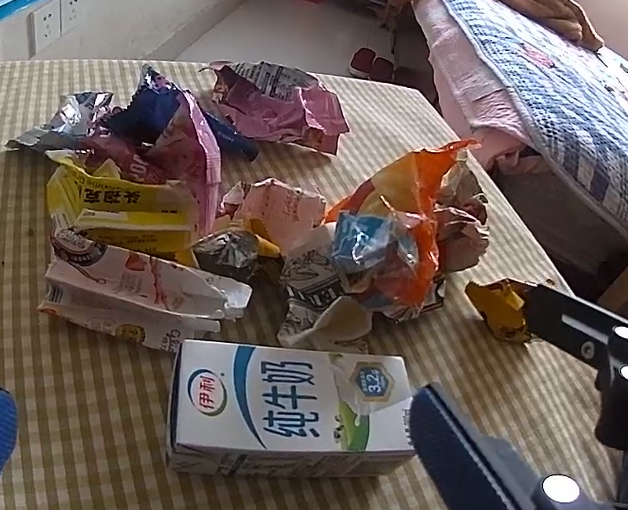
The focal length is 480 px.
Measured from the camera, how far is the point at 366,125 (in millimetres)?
472

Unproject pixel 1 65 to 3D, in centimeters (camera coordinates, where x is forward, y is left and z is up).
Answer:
(38.4, 30.4, 19.5)

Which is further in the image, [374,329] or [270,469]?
[374,329]

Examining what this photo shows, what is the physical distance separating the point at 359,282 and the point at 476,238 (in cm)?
11.5

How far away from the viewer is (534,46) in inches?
36.57

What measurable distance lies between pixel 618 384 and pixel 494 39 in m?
0.86

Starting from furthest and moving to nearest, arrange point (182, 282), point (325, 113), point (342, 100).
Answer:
point (342, 100) → point (325, 113) → point (182, 282)

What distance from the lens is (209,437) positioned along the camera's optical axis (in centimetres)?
17.7

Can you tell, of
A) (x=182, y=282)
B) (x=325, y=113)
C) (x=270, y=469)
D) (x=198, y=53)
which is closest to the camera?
(x=270, y=469)

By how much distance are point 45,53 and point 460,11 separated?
94.1cm

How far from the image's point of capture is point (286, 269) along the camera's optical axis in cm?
27.8

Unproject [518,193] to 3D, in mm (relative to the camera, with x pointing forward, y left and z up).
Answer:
(588, -270, 78)

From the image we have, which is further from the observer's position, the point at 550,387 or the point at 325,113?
the point at 325,113

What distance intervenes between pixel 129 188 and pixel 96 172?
53 millimetres

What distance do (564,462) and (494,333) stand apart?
10.4 cm

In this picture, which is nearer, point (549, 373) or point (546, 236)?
point (549, 373)

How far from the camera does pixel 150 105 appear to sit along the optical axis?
0.928ft

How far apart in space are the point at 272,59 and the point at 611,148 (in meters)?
1.32

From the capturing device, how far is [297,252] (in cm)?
27.8

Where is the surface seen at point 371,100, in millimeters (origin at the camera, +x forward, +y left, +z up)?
(523, -69, 172)

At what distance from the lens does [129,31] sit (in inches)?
41.74

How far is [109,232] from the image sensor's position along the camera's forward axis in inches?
9.26

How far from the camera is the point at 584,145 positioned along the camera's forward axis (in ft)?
1.71
